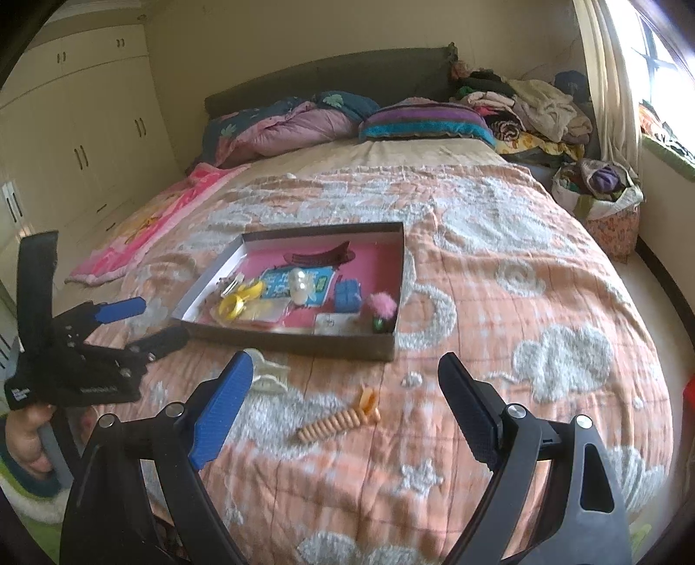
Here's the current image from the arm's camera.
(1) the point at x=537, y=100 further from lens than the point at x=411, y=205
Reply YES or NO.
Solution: YES
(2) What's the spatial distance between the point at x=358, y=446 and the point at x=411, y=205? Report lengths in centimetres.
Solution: My estimate is 46.0 cm.
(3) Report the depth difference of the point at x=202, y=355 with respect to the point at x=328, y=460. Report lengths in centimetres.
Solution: It's 10.9 cm deeper.
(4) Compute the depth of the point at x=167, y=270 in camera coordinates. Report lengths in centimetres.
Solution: Its depth is about 49.7 cm.
